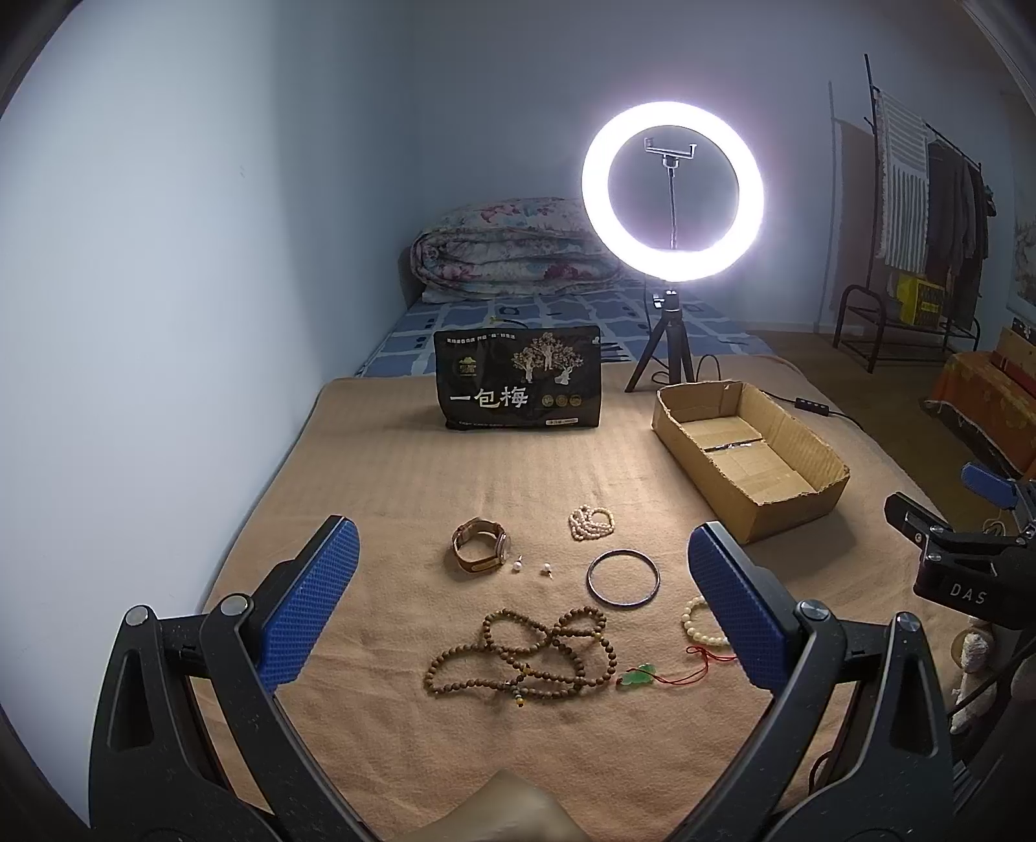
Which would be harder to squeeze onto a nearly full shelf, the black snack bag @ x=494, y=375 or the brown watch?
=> The black snack bag.
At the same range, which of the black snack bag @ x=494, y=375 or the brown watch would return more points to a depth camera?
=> The black snack bag.
